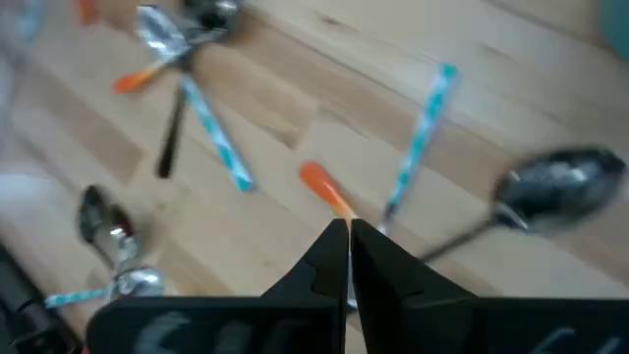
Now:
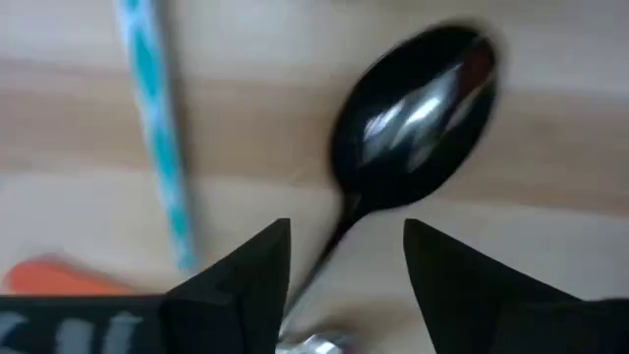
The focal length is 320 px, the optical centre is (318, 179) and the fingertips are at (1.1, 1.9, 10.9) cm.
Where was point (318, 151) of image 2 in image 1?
[490, 179]
